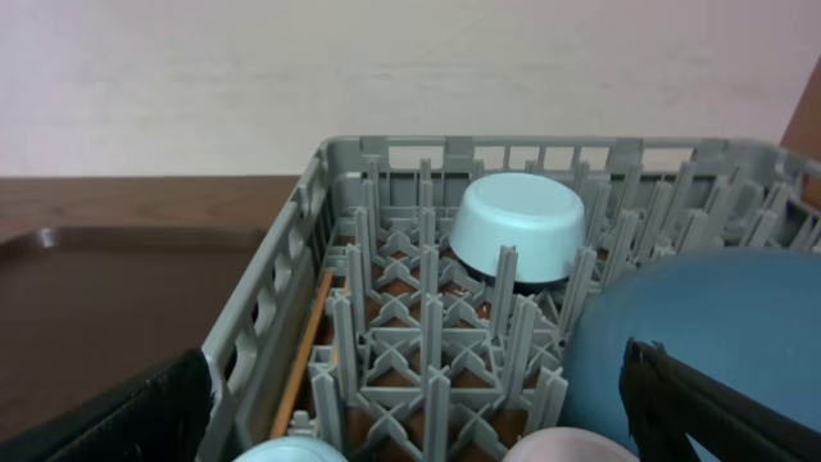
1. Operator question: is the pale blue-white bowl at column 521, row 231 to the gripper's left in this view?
no
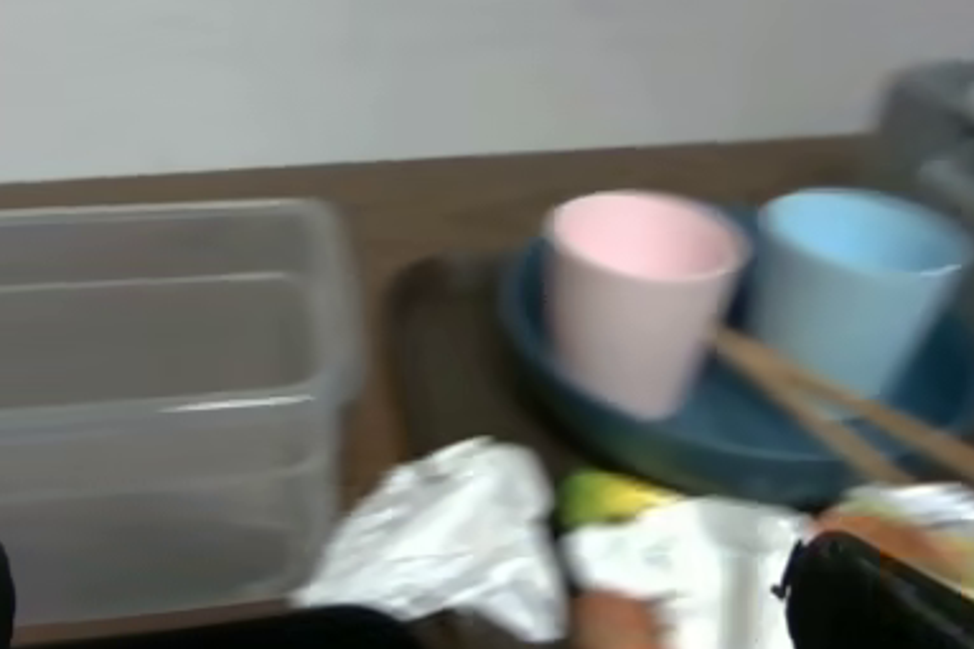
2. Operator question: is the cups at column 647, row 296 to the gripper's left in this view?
no
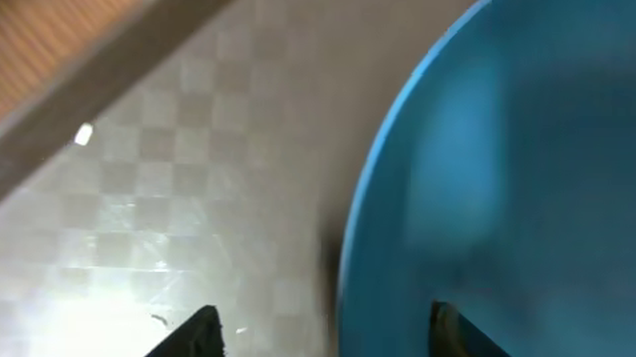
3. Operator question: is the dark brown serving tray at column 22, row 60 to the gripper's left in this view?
yes
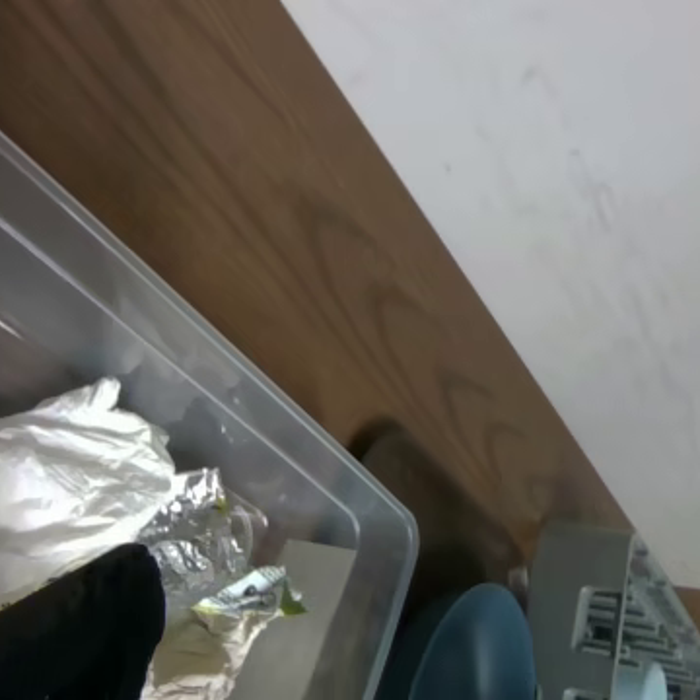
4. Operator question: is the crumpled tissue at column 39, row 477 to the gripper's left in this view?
yes
